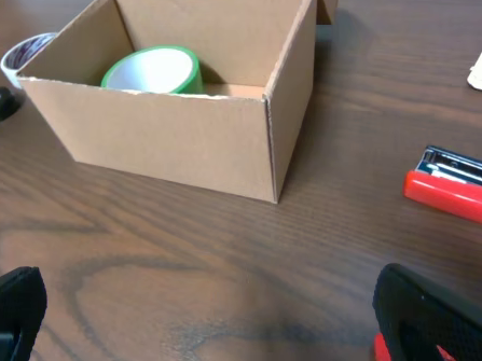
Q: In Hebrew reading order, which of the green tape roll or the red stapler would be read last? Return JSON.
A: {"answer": "the green tape roll"}
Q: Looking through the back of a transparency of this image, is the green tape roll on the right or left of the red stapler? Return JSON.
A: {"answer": "right"}
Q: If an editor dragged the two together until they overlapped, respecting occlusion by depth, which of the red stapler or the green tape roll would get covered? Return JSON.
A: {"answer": "the green tape roll"}
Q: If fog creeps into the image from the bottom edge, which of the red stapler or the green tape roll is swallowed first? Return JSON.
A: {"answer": "the red stapler"}
